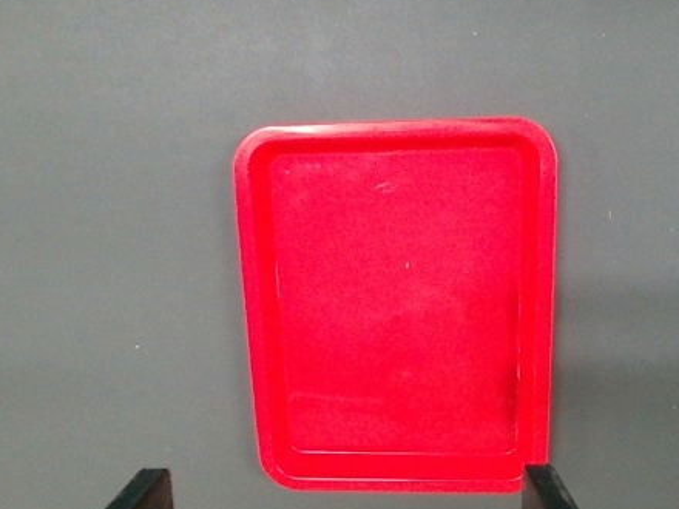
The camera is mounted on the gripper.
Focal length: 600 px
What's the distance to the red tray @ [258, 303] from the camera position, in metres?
0.536 metres
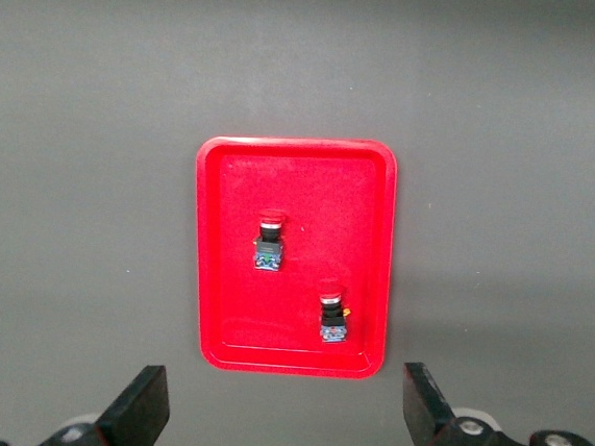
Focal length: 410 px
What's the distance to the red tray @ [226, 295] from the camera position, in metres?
0.597 metres
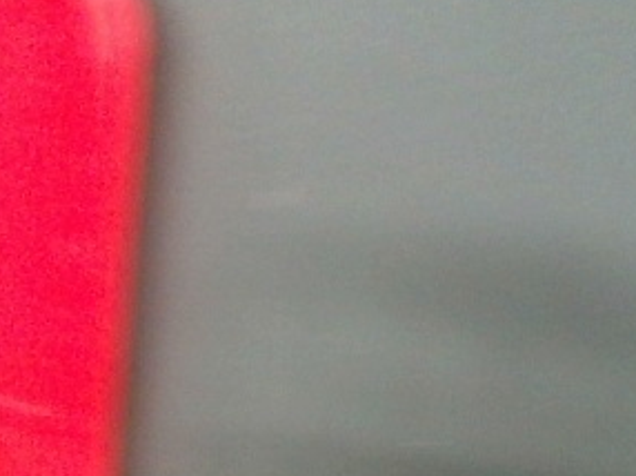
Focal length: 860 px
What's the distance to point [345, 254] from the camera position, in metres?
0.331 metres
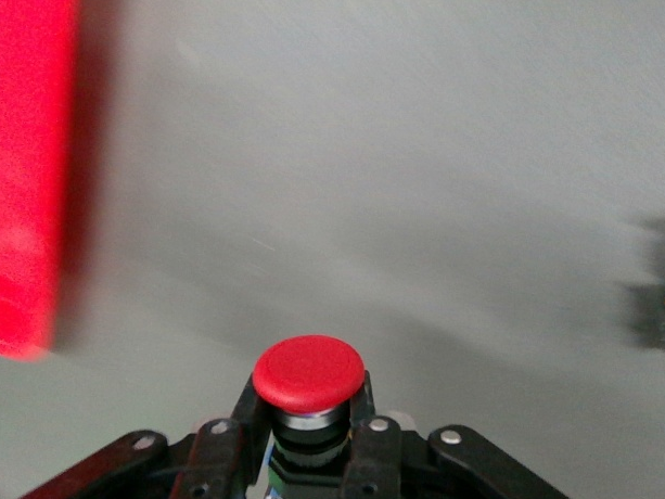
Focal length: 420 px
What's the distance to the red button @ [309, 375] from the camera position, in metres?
0.132 metres
